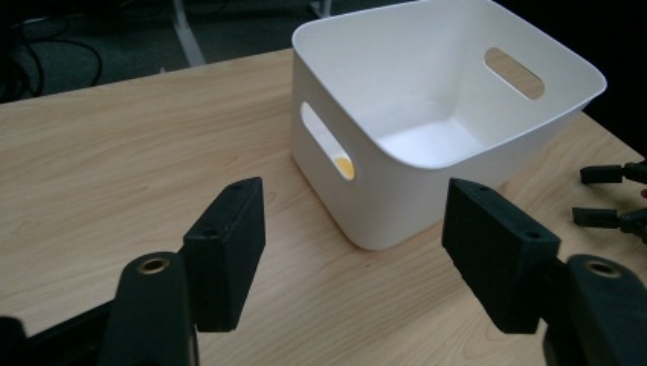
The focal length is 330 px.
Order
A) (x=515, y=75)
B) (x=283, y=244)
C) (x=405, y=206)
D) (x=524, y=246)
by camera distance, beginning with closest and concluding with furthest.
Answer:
1. (x=524, y=246)
2. (x=405, y=206)
3. (x=283, y=244)
4. (x=515, y=75)

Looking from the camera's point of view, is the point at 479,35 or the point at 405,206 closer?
the point at 405,206

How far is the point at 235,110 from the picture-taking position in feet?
1.38

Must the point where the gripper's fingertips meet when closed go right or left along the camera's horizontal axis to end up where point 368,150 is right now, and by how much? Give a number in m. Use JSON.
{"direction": "right", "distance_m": 0.021}

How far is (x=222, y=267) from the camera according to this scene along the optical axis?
70mm

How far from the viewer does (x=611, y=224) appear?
14.10 inches

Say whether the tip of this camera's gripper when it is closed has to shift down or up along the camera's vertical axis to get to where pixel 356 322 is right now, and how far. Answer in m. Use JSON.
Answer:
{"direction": "down", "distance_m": 0.115}

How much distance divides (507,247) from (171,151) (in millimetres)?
367

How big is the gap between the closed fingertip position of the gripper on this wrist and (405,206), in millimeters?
147

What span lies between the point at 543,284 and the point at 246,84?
0.44m

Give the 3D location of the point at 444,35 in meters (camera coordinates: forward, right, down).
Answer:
(0.399, 0.146, -0.179)

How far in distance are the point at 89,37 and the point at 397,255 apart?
1773 millimetres

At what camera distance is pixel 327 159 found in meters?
0.29

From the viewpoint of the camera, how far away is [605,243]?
1.246ft

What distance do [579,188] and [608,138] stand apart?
0.471 ft

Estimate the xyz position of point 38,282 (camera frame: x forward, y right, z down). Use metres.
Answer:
(0.273, -0.236, 0.083)

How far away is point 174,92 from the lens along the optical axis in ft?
1.39

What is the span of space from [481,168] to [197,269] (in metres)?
0.25

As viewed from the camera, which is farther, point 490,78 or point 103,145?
point 490,78

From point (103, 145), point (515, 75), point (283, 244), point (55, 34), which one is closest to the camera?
point (283, 244)

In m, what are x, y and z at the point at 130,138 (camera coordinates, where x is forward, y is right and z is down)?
(0.372, -0.218, -0.051)

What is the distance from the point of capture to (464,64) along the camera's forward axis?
421 millimetres

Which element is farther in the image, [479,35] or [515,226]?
[479,35]

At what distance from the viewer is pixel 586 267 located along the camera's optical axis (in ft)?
0.21

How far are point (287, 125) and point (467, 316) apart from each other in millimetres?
288

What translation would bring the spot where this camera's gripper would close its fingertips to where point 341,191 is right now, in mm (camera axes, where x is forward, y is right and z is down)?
(178, 6, 0)

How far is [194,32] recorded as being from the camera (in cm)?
158.4
